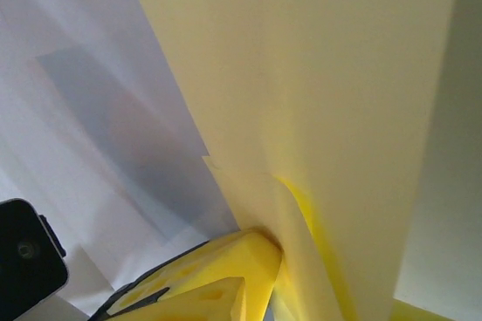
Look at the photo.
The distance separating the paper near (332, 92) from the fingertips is 55 mm.
